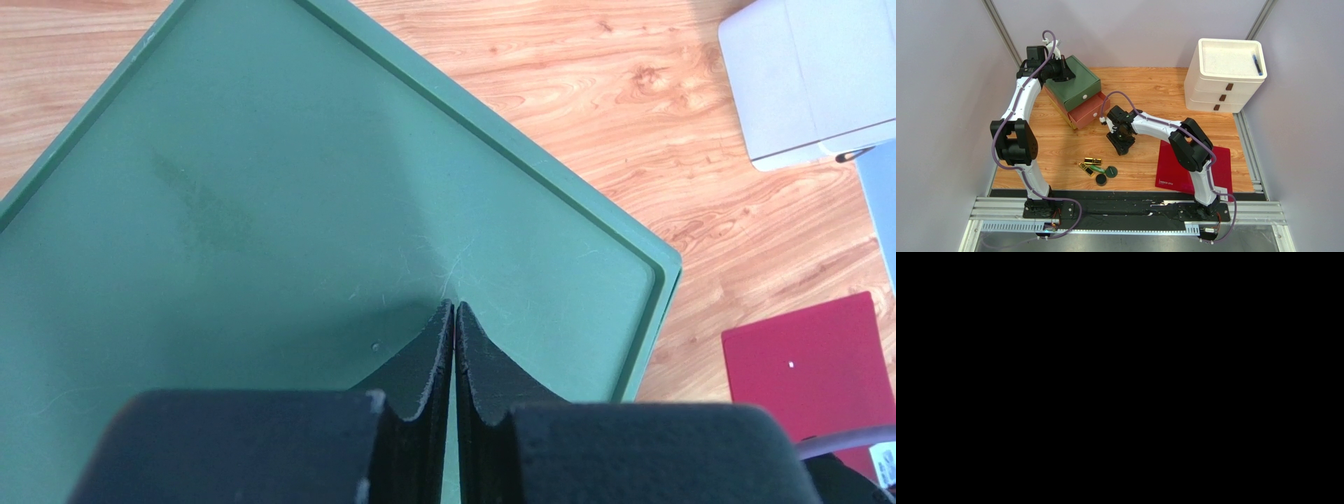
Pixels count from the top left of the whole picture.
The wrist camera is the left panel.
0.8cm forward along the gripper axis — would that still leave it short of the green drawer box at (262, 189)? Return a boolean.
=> True
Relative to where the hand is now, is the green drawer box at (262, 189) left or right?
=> Left
